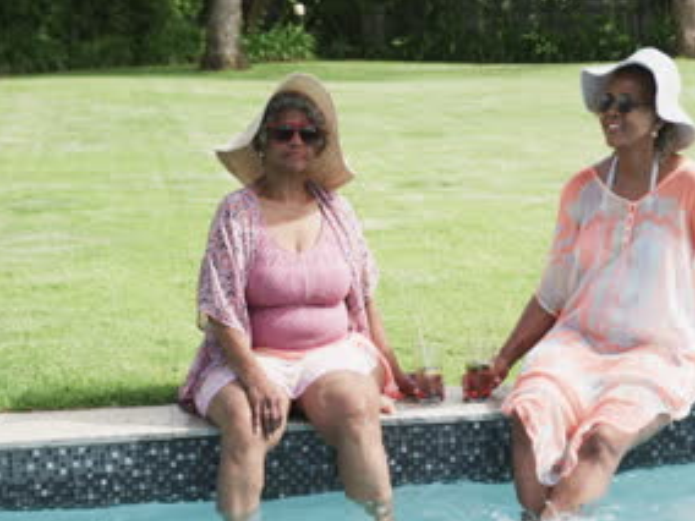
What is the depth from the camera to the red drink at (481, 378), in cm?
485.9
